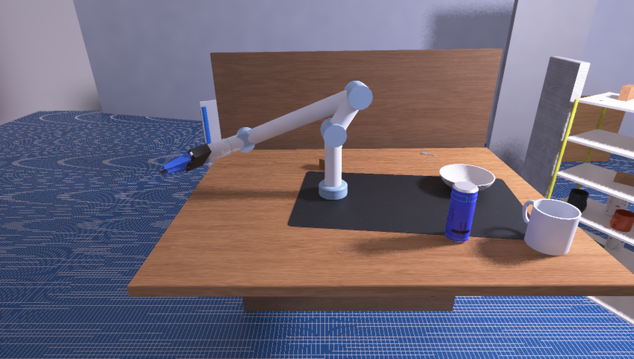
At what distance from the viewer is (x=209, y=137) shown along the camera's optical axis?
230.6cm

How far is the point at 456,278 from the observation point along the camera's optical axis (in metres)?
0.727

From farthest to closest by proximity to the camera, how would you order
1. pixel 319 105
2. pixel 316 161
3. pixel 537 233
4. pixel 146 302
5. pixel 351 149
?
pixel 146 302, pixel 351 149, pixel 316 161, pixel 319 105, pixel 537 233

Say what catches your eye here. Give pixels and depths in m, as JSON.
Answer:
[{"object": "mug", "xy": [549, 227], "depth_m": 0.769}, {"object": "can", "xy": [460, 211], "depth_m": 0.796}, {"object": "bowl", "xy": [466, 175], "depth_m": 1.127}]

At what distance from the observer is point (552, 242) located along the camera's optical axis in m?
0.776

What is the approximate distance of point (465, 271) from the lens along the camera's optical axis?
74.7cm

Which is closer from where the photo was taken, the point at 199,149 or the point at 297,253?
the point at 297,253

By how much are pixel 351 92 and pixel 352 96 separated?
1.0 cm

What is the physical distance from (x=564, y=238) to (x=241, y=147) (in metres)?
0.856

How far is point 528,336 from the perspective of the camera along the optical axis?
1.658 meters

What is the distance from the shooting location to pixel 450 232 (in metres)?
0.831

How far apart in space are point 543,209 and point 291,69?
0.907 meters

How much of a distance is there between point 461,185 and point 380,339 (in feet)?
3.646

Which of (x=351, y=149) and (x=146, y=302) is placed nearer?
(x=351, y=149)

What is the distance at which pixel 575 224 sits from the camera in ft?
2.489

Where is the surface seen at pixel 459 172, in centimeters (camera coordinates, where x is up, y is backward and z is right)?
(2.2, -113.5, 44.1)

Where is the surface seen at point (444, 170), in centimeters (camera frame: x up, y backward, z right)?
(2.6, -112.0, 39.0)

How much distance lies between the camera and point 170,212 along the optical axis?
2.705m
